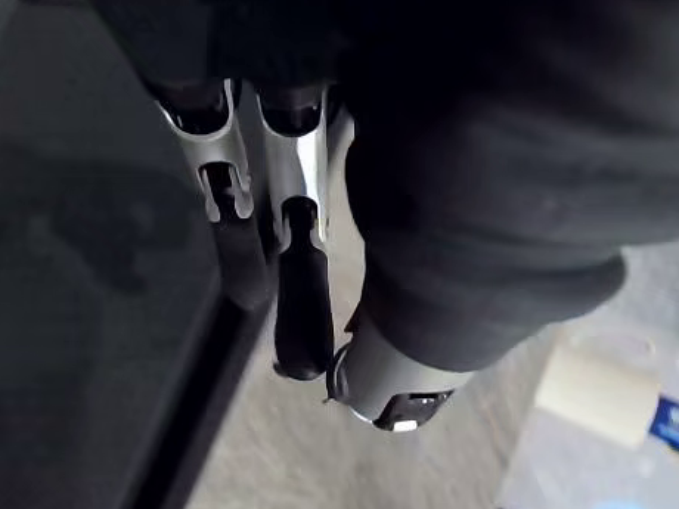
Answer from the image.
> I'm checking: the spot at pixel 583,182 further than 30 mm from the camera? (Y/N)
Y
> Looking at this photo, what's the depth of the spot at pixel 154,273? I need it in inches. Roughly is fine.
about 10 in
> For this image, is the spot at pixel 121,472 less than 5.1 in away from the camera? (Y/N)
N
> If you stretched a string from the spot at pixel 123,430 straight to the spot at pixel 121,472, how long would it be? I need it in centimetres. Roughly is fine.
about 2 cm
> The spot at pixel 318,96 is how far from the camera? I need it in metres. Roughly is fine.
about 0.11 m
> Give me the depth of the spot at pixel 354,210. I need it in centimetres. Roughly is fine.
about 7 cm
